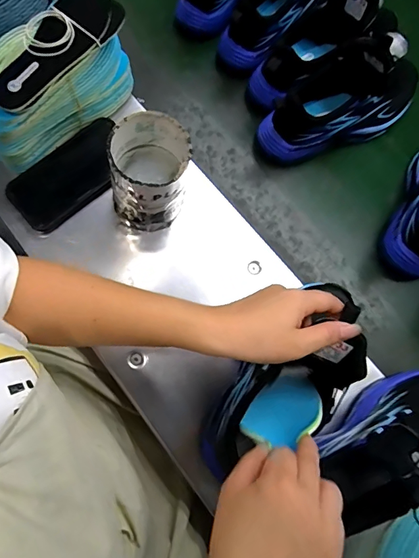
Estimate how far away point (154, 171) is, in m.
0.41
